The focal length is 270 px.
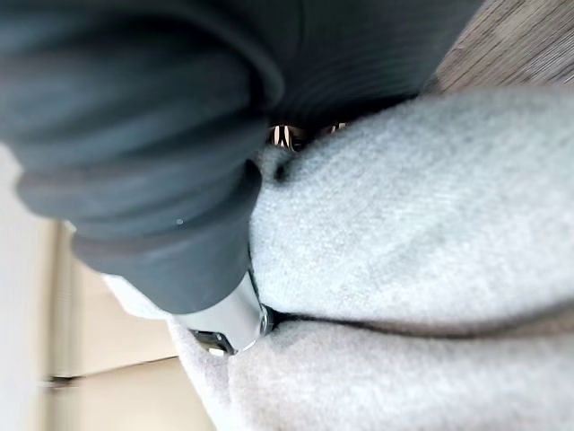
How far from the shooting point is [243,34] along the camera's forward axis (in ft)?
0.139

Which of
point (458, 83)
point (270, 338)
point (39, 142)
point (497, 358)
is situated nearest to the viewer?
point (39, 142)

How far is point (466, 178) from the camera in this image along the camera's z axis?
69 millimetres

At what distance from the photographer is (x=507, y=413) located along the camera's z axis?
0.204ft

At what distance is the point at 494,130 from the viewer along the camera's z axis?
0.217 ft

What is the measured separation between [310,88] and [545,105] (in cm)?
5.6

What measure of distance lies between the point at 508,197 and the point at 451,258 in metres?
0.020

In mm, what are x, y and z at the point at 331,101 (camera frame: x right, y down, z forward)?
(14, -35, 75)

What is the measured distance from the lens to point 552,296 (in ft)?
0.214

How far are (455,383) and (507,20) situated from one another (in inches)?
24.69

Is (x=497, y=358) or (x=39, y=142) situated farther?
(x=497, y=358)

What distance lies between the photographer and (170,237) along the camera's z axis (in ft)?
0.198

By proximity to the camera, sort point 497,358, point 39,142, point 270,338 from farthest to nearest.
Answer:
point 270,338, point 497,358, point 39,142

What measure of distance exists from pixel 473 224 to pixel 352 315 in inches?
1.58

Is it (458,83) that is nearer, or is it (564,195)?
(564,195)

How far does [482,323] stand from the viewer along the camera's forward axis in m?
0.074

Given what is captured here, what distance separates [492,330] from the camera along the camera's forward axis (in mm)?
74

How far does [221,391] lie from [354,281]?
0.069 m

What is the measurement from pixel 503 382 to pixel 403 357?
0.075 ft

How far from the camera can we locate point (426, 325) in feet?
0.262

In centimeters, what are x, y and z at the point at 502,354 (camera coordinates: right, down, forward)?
(5.5, 3.2, 6.7)

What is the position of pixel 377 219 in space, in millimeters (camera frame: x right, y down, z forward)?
(28, -2, 77)
